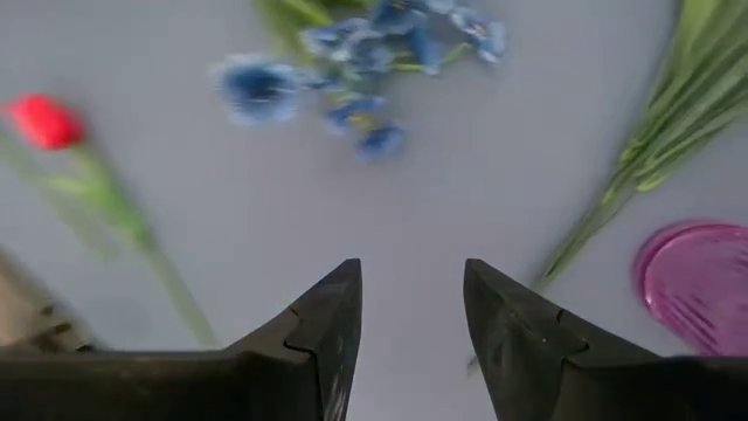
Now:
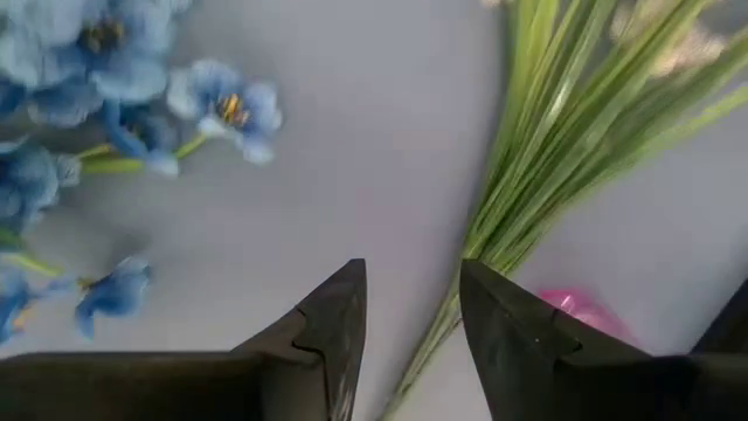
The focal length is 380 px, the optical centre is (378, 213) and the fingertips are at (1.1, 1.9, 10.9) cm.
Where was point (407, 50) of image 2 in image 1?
out of view
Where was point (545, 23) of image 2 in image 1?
out of view
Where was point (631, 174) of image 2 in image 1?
out of view
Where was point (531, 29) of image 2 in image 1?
out of view
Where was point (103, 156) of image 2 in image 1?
[407, 57]
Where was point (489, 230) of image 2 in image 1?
[644, 141]
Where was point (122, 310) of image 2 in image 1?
[382, 146]
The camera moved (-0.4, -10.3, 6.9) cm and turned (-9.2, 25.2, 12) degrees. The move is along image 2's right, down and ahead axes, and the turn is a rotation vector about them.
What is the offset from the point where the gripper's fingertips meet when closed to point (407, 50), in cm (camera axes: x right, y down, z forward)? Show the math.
In image 1: out of view, so can't triangulate
Depth by eye ≈ 13.7 cm
Right of the camera = (x − centre x) × depth / focal length = (407 − 378) × 13.7 / 380 = 1.0 cm
Down from the camera = (y − centre y) × depth / focal length = (50 − 213) × 13.7 / 380 = -5.9 cm
From the fingertips = (right, down, depth) − fingertips = (1.0, -5.9, 13.7) − (1.1, 1.9, 10.9) = (-0.1, -7.8, 2.8) cm
Between the fingers? no
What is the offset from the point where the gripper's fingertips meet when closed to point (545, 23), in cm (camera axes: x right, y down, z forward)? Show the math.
In image 1: out of view, so can't triangulate
Depth by eye ≈ 12.8 cm
Right of the camera = (x − centre x) × depth / focal length = (545 − 378) × 12.8 / 380 = 5.6 cm
Down from the camera = (y − centre y) × depth / focal length = (23 − 213) × 12.8 / 380 = -6.4 cm
From the fingertips = (right, down, depth) − fingertips = (5.6, -6.4, 12.8) − (1.1, 1.9, 10.9) = (4.5, -8.3, 1.9) cm
Between the fingers? no
